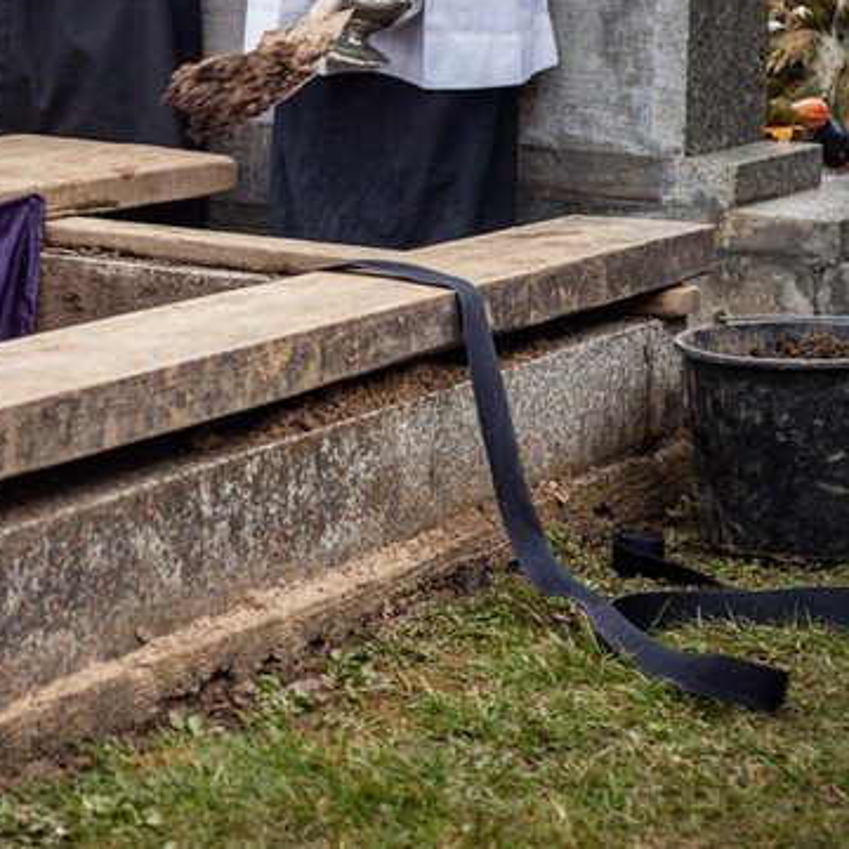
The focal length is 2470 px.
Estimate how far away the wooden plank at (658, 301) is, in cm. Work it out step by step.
Endpoints: (625, 311), (701, 297)
Physical span ~ 13.2 cm
Span in the image = sqrt((701 - 625)**2 + (311 - 297)**2) = 77 px
Distance = focal length * physical span / span in the image = 2470 * 13.2 / 77 = 423.4 cm
